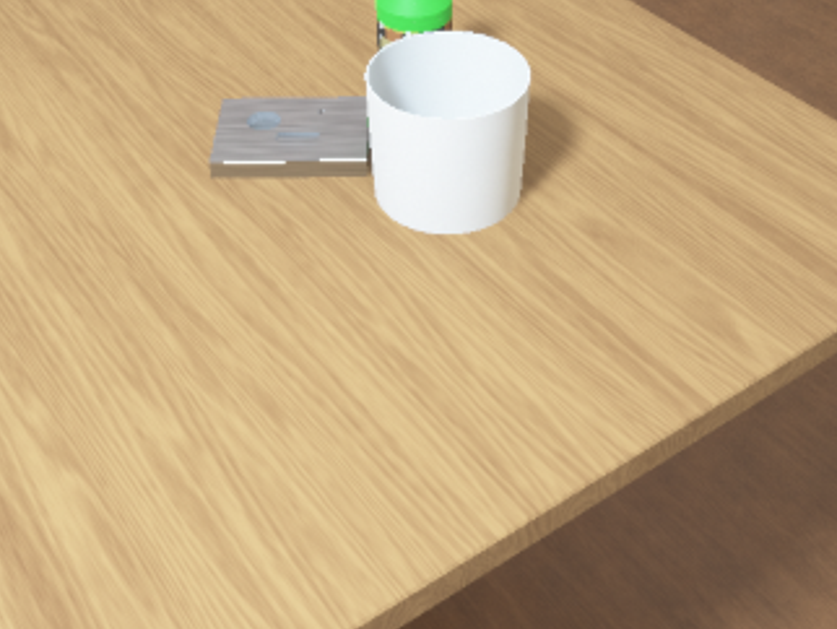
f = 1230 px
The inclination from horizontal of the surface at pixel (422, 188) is 88°.
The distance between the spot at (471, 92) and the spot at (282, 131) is 6.6 inches.
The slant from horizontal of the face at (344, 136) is 0°.
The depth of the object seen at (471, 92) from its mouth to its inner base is 4.1 inches.
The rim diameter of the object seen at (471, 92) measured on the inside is 4.9 inches.
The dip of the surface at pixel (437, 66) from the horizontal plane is 89°.
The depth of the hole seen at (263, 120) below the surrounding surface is 0.4 inches.
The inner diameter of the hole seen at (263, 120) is 1.2 inches.
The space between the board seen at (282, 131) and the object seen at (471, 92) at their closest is 0.3 inches.
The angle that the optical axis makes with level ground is 44°.
